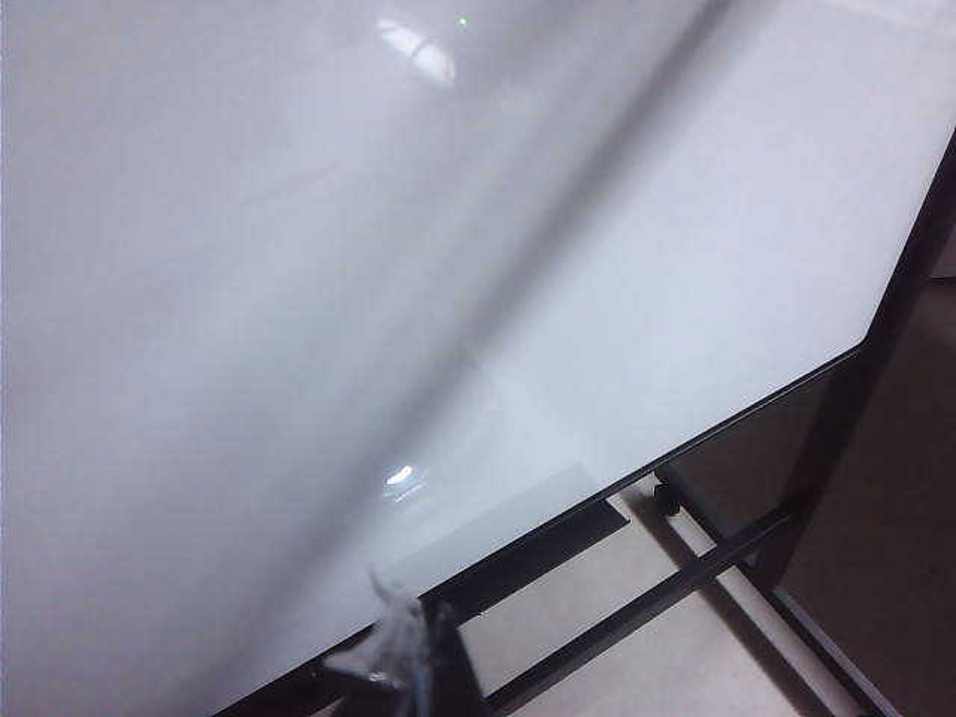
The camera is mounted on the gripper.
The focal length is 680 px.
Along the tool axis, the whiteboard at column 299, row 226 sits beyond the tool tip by 21.5 centimeters.
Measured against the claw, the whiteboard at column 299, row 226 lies left.
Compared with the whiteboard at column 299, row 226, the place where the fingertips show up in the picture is lower.
